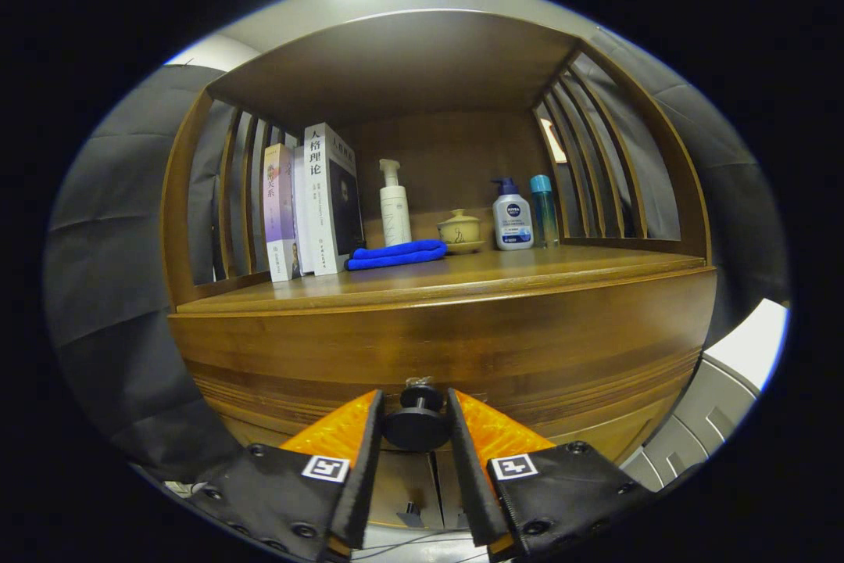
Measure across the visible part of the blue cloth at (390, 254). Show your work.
Real size ≈ 14.0 cm
Edge pixels: (346, 261), (446, 247)
Size in pixels = √((446 − 346)² + (261 − 247)²) = 101 px
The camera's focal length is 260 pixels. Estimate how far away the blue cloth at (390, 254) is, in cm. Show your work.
Distance = focal length × real size ÷ size in pixels = 260 × 14.0 ÷ 101 = 36.0 cm
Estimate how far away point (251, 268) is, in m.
0.328
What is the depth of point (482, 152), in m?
0.436
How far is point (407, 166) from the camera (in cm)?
46.3
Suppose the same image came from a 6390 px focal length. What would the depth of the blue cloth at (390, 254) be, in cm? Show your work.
Distance = focal length × real size ÷ size in pixels = 6390 × 14.0 ÷ 101 = 885.7 cm
